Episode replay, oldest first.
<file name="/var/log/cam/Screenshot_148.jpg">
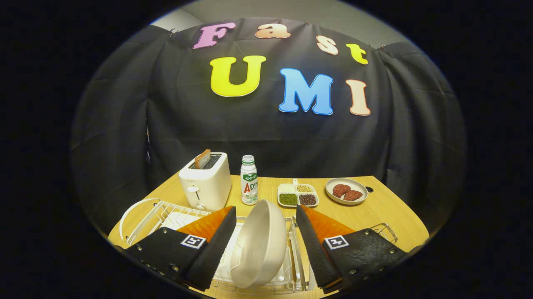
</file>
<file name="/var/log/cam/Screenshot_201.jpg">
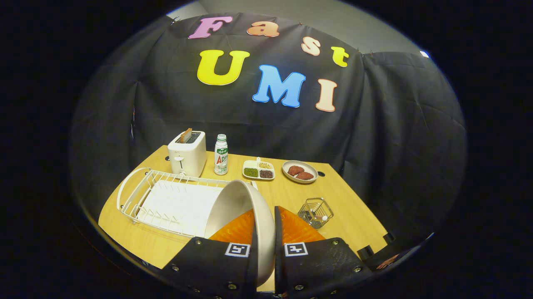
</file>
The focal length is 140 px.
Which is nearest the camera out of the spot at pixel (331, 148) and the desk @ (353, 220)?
The desk @ (353, 220).
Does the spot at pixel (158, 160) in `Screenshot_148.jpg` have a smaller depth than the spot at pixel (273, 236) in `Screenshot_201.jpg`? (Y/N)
N.
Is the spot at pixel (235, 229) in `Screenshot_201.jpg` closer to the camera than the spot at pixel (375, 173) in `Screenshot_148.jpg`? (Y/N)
Y.
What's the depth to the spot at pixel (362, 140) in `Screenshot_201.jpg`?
93.7 cm.
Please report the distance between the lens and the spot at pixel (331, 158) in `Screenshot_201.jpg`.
110.5 cm.
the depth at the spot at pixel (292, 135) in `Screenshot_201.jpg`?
97.4 cm.
